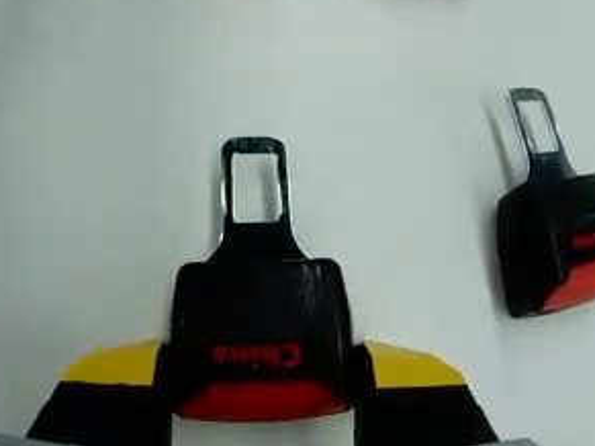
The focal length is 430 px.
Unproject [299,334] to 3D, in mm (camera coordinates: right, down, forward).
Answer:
(1, 31, 120)

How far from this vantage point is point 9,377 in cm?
12.0

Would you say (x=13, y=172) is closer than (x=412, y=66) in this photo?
Yes

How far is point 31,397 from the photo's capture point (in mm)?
120

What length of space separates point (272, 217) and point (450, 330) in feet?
0.244

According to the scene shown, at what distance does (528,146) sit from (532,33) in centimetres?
8.2

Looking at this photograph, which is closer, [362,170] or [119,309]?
[119,309]

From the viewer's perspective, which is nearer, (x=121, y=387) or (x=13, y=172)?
(x=121, y=387)

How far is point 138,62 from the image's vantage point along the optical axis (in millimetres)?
162

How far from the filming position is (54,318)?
129 mm

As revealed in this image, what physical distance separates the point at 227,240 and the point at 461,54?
0.447 ft

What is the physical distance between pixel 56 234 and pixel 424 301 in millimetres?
132

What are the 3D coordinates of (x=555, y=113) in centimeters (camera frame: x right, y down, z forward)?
(12.6, -4.8, 17.8)

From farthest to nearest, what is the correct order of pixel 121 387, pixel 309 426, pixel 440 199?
pixel 440 199
pixel 309 426
pixel 121 387

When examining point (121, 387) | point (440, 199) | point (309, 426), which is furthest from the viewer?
point (440, 199)

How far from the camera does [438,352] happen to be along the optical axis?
14.1cm

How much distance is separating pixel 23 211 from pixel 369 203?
12.8 centimetres

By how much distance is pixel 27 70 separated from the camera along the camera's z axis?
15.6cm

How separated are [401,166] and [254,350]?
8.8 cm

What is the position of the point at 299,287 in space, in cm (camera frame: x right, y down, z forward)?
(0.1, 1.9, 12.8)

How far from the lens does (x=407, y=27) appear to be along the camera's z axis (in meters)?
0.183

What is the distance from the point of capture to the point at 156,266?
139 mm

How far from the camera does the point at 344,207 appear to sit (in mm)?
153
